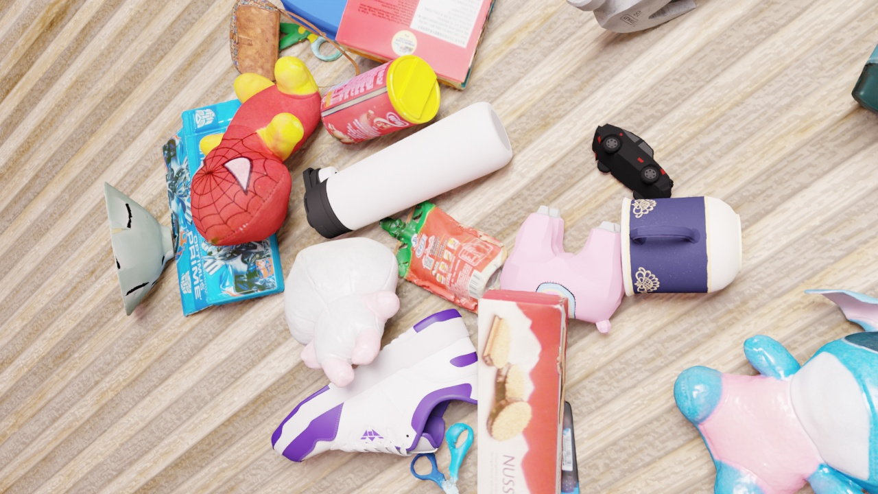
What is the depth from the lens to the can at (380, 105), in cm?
65.5
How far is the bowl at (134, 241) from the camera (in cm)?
80.2
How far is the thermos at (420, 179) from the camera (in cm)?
66.4
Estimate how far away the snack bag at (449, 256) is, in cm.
65.5
